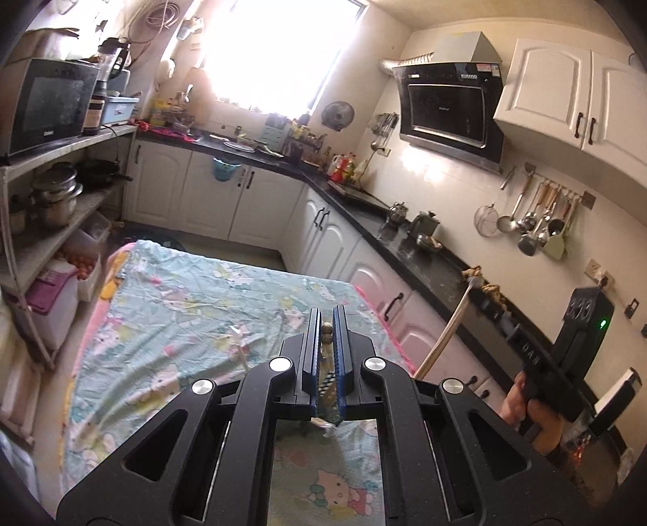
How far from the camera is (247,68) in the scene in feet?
5.295

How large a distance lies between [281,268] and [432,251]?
3.524 feet

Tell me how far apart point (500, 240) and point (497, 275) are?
17.5 centimetres

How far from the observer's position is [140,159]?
119.5cm

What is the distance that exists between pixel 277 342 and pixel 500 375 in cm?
56.2

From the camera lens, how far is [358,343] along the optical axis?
9.6 centimetres

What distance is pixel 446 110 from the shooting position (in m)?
1.148

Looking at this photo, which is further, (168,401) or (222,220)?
(222,220)

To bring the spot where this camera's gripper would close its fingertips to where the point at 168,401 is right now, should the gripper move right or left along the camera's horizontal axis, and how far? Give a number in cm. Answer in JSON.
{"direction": "left", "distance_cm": 25.0}

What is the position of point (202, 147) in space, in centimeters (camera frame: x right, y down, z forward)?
(-76.2, -70.2, 133.6)

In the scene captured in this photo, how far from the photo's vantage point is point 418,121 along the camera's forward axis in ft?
4.695

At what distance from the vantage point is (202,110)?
5.226ft

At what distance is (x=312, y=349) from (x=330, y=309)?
640mm

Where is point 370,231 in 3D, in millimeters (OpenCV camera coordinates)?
(198, -111, 1028)

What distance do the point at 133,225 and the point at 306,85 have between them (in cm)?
185.5

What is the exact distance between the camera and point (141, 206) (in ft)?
4.471

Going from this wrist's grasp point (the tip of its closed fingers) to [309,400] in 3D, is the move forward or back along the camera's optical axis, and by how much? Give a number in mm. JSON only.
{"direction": "back", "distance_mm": 62}

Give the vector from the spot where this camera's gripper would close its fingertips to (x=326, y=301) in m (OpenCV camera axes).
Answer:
(0.011, 0.097, 0.618)

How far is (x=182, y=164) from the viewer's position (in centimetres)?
134.1

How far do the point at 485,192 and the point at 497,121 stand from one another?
0.422 meters

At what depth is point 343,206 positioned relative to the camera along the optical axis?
4.079 feet

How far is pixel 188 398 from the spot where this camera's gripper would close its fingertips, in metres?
0.083

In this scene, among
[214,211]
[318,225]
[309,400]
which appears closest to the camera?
[309,400]

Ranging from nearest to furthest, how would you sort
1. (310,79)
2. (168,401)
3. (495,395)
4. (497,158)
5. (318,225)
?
(168,401) → (495,395) → (497,158) → (318,225) → (310,79)

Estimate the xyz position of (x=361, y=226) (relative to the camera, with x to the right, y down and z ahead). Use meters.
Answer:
(0.167, -0.135, 1.063)

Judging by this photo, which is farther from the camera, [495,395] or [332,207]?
[332,207]
